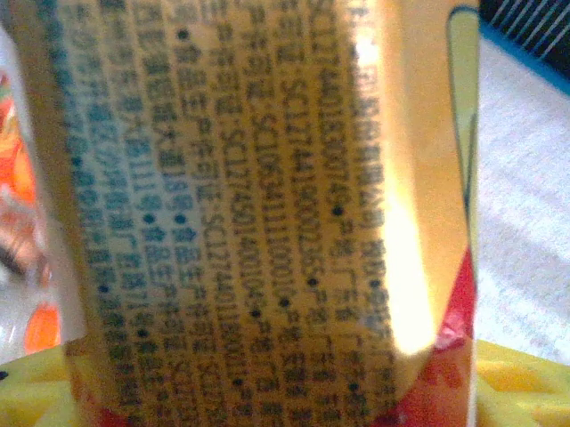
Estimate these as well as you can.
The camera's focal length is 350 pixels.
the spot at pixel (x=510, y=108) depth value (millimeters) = 482
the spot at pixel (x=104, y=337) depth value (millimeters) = 53
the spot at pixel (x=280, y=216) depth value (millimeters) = 52
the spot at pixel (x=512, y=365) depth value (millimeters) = 68
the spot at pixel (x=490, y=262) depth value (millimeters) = 331
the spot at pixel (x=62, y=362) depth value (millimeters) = 65
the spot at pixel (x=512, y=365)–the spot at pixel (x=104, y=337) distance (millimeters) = 75
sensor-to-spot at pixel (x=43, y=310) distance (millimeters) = 225
